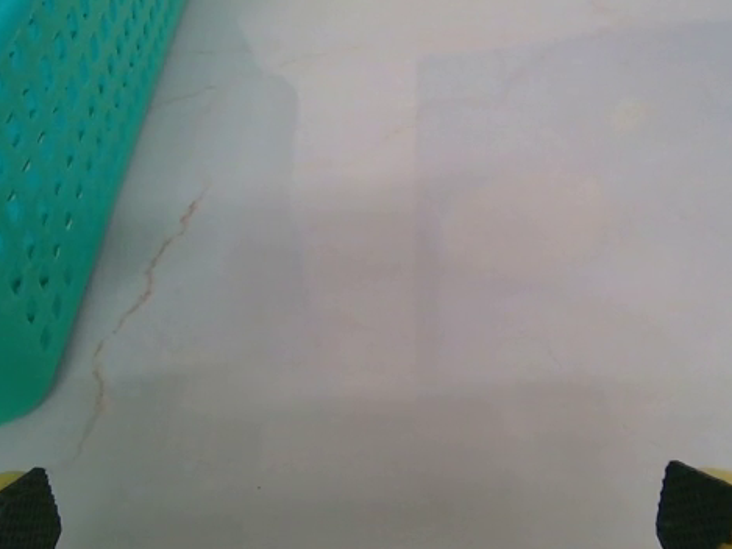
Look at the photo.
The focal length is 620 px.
What distance separates pixel column 472, row 103 from the camera?
[A] 45.5 cm
[B] 24.2 cm
B
What distance separates pixel column 436, row 548 from the camera?
[A] 21.5 cm
[B] 14.4 cm
B
What distance separates pixel column 514, row 524 from the camera?
[A] 29.2 cm
[B] 14.6 cm
B
What distance separates pixel column 230, row 303 from the camera?
[A] 4.2 cm
[B] 9.0 cm
[C] 19.1 cm
C
What distance separates pixel column 428, row 389 from the camera?
[A] 33.2 cm
[B] 16.9 cm
B
What distance separates pixel column 501, row 531 from the camera?
[A] 3.4 cm
[B] 14.6 cm
[C] 1.6 cm
[D] 7.0 cm
B
Where along the depth axis is pixel column 142, row 407, counting from the camera?
[A] 17.1 cm
[B] 35.8 cm
A
